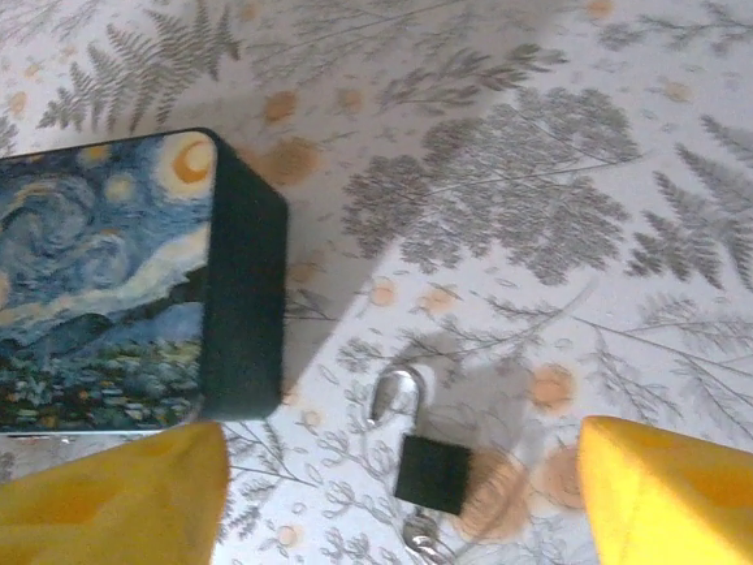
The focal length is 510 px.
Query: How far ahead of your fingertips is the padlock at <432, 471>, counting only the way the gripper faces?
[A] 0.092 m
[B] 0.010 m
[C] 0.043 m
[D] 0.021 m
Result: A
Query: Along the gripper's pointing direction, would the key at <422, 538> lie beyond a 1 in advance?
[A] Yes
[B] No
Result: A
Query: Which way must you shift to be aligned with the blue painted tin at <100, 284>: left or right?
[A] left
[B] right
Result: A
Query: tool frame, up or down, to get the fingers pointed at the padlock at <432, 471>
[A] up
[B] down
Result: B
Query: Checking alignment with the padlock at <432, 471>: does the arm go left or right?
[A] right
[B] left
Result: A
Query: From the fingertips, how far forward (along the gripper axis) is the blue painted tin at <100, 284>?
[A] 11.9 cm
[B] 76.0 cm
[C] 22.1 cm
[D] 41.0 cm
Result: A
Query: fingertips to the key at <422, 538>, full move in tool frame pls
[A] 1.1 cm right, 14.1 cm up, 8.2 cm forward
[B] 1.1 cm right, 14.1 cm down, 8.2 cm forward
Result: B
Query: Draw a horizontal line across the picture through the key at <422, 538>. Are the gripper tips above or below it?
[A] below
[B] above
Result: B
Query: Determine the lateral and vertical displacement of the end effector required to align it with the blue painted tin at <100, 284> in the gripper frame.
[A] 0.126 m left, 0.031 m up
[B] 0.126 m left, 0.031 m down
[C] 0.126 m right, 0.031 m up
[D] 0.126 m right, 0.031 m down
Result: B
